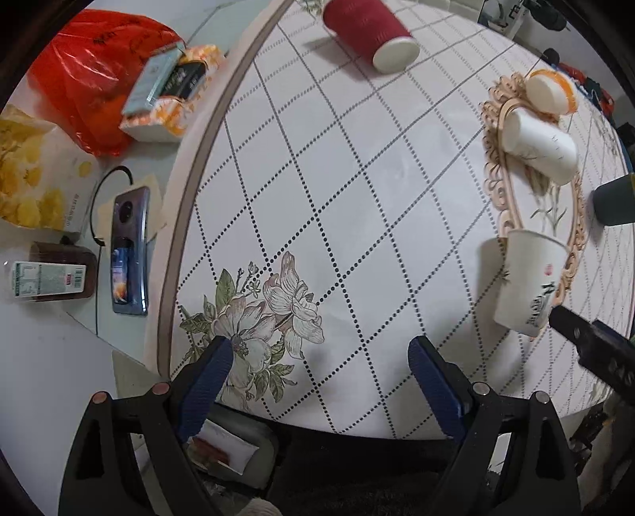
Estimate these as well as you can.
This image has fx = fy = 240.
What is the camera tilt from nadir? about 7 deg
